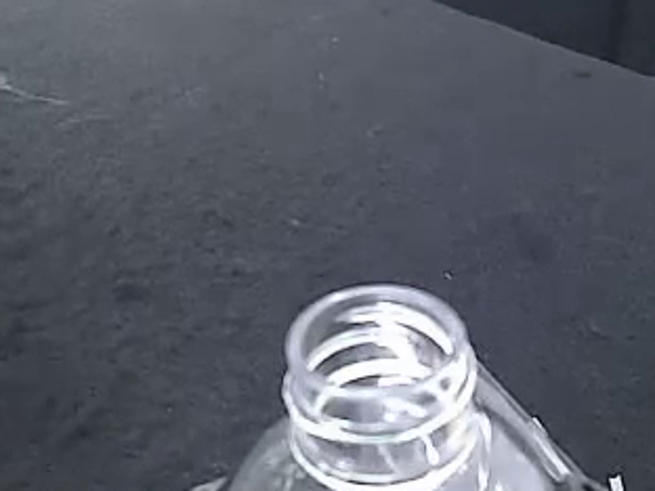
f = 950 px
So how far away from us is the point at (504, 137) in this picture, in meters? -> Approx. 0.510 meters.
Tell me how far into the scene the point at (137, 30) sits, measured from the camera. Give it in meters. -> Approx. 0.581 meters.
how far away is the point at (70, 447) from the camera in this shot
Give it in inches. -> Approx. 14.0 inches.
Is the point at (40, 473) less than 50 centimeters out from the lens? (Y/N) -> Y.
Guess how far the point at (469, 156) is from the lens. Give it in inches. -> Approx. 19.5 inches.
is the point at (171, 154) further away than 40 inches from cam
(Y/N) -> N.
